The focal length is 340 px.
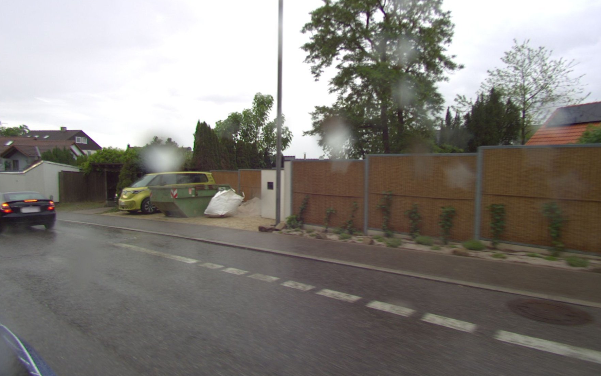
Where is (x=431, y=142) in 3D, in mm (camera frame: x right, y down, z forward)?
(6601, -2203, 17134)

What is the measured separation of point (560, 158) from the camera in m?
5.90

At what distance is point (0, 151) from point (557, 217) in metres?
56.3

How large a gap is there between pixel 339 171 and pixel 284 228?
2124 millimetres

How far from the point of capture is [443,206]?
7220mm

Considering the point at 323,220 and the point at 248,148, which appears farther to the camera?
the point at 248,148

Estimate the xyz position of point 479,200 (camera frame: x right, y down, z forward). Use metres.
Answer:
(3.53, 0.24, 6.75)

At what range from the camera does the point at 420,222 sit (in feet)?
24.7

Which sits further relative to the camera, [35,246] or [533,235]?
[35,246]

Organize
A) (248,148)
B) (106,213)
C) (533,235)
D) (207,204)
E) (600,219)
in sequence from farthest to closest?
(248,148) > (106,213) > (207,204) > (533,235) > (600,219)

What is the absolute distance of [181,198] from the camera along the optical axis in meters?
13.0

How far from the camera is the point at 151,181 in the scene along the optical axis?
13.7m

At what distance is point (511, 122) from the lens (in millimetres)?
23084

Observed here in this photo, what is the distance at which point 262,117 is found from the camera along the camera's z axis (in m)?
32.9

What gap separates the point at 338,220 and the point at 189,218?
20.1 feet

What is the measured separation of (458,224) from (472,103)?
20.3 meters

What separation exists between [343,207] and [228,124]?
21225mm

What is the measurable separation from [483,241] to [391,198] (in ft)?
6.87

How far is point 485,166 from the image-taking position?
666 centimetres

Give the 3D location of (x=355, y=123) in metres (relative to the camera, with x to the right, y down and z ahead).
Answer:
(2.73, -3.11, 16.91)

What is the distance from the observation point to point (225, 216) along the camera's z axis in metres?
12.9

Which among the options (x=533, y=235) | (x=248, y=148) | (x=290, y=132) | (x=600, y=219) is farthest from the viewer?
(x=290, y=132)

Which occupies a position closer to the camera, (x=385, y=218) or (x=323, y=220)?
(x=385, y=218)
